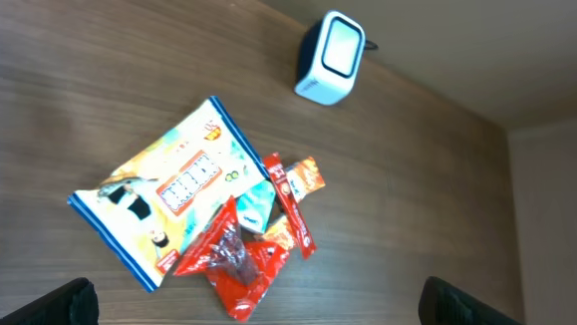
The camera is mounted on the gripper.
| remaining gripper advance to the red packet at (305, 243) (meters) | 0.31 |
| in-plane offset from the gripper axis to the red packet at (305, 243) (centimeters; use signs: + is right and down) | +7, +21 |
